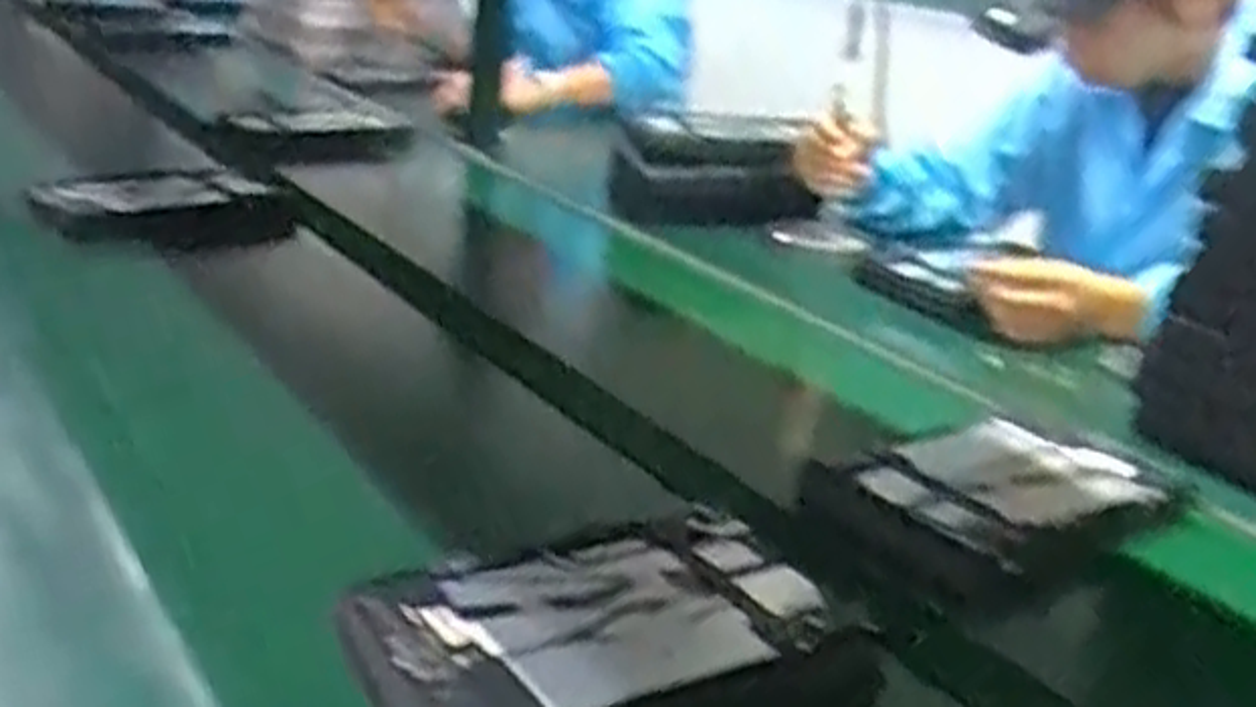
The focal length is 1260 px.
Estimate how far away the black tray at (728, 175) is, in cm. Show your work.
Edge pixels: (609, 198), (819, 198)
Physical span ≈ 24.9 cm
Span in pixels = 819 − 609 = 210 px
Depth = focal length × physical span / span in pixels = 1260 × 24.9 / 210 = 149.4 cm
